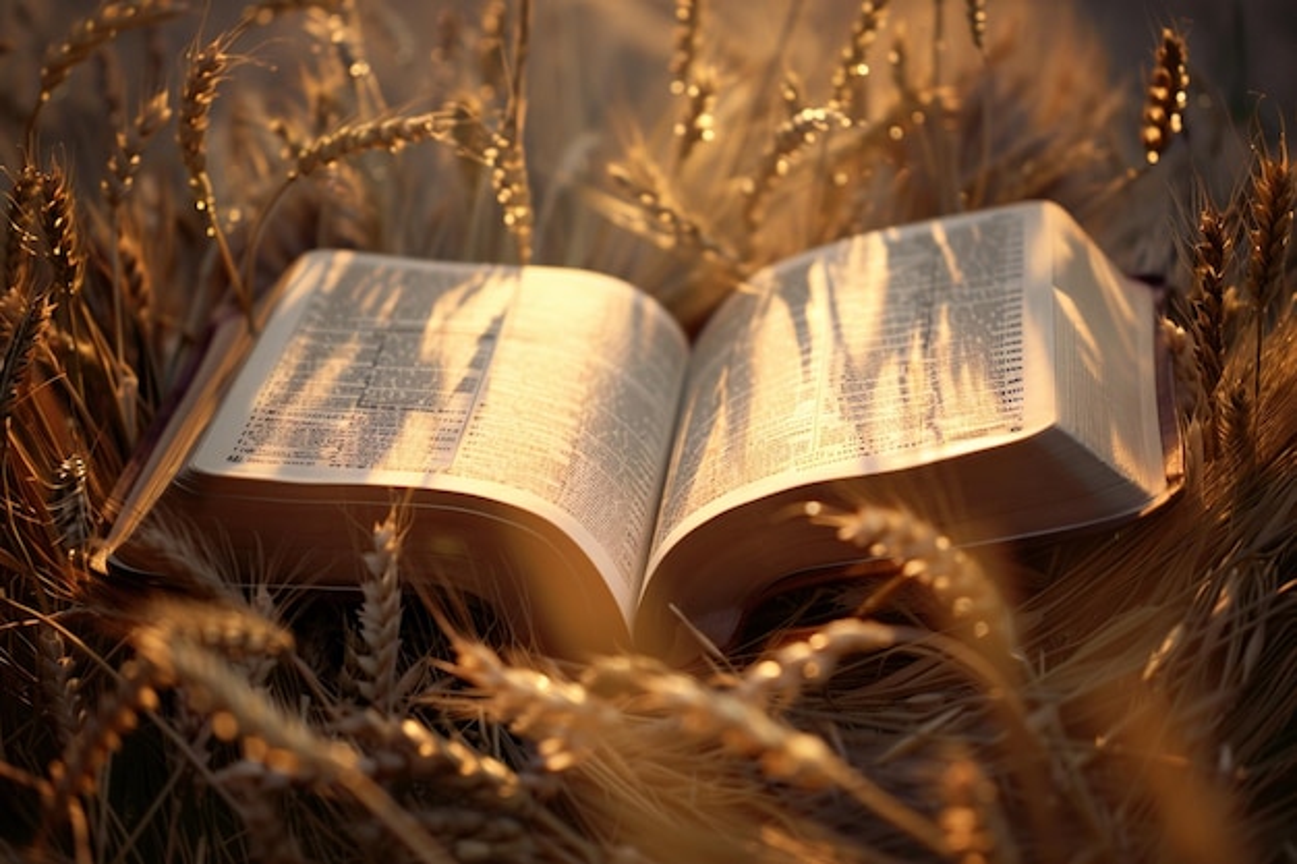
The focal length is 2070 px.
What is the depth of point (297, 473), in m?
0.549
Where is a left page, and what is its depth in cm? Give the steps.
Pixel: (467, 394)
Edges: (247, 365), (670, 423)
Span in the image = sqrt((670 - 247)^2 + (423 - 365)^2) = 427 px
Actual span ≈ 12.1 cm
Depth = focal length * actual span / span in the image = 2070 * 12.1 / 427 = 58.7 cm
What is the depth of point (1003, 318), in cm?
57.7
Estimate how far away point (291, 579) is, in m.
0.560
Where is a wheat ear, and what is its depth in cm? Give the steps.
Pixel: (757, 734)
Edges: (599, 659), (943, 838)
Span in the image = sqrt((943 - 599)^2 + (838 - 659)^2) = 388 px
Actual span ≈ 7.8 cm
Depth = focal length * actual span / span in the image = 2070 * 7.8 / 388 = 41.6 cm
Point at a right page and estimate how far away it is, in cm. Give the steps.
Pixel: (906, 400)
Edges: (661, 508), (1150, 305)
Span in the image = sqrt((1150 - 661)^2 + (508 - 305)^2) = 529 px
Actual span ≈ 14.3 cm
Depth = focal length * actual span / span in the image = 2070 * 14.3 / 529 = 56.0 cm
